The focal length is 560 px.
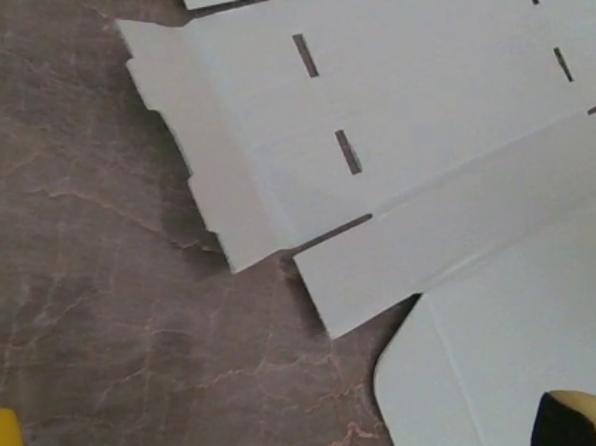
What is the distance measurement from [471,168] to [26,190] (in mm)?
193

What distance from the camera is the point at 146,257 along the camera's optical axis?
0.660ft

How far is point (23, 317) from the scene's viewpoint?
0.597 feet

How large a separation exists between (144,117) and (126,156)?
0.055 feet

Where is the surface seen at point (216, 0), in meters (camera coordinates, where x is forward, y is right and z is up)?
(0.227, -0.034, 0.091)

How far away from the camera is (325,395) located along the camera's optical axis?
0.726 ft

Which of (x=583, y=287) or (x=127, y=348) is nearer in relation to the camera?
(x=127, y=348)

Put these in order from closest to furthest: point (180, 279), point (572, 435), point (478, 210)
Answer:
point (572, 435) < point (180, 279) < point (478, 210)

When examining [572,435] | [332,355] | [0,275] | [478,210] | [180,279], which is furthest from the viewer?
[478,210]

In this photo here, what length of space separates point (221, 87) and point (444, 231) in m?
0.117

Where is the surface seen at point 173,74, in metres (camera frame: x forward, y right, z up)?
(0.207, -0.047, 0.055)

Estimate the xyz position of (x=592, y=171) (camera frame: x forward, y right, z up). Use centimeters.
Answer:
(30.1, 15.4, 2.7)

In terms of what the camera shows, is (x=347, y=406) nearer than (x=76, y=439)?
No

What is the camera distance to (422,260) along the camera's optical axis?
24.9 centimetres

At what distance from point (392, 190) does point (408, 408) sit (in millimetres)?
92

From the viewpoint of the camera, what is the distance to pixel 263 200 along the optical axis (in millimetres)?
223

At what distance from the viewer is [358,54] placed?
252 mm

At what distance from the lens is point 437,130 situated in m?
0.263

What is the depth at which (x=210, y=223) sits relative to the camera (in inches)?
7.99

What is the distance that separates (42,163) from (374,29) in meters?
0.156

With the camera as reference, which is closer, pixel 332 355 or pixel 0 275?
pixel 0 275

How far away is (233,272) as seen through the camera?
0.699ft

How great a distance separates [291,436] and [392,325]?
0.062 m
